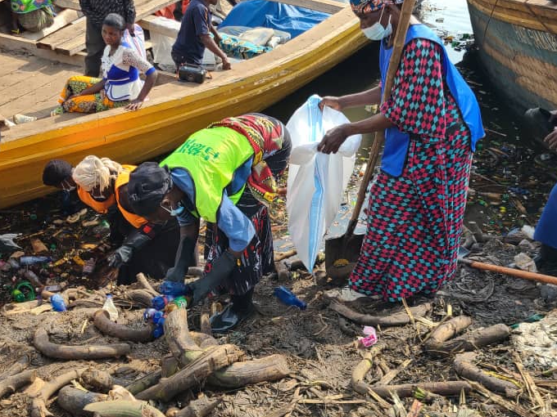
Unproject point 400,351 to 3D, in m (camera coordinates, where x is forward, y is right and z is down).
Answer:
(3.40, 0.65, 0.77)

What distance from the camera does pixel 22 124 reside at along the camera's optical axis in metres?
5.44

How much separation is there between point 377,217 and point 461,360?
3.21 feet

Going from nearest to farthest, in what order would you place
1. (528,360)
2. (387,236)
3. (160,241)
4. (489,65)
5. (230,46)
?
(528,360) < (387,236) < (160,241) < (230,46) < (489,65)

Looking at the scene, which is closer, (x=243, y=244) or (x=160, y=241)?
(x=243, y=244)

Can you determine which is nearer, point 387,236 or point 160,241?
point 387,236

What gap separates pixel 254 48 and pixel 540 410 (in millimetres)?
5905

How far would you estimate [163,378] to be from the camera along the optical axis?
2.91 m

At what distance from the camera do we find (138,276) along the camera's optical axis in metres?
4.38

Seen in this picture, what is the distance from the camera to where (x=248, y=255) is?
11.7ft

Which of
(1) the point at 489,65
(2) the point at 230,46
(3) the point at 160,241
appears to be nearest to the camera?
(3) the point at 160,241

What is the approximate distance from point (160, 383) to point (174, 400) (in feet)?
0.44

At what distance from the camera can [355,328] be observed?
12.1 ft

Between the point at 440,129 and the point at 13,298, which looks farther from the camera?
the point at 13,298

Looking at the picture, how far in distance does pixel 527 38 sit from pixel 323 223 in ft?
14.9

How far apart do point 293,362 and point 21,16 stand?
6239mm

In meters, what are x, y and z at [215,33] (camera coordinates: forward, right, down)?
(7.10, -0.71, -1.99)

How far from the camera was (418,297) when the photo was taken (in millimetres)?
3985

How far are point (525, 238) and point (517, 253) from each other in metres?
0.30

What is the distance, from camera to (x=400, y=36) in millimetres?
3249

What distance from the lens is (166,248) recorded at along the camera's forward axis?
4.74 metres

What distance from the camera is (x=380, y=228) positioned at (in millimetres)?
3767

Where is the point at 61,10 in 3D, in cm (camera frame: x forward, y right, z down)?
(819, -287, -262)
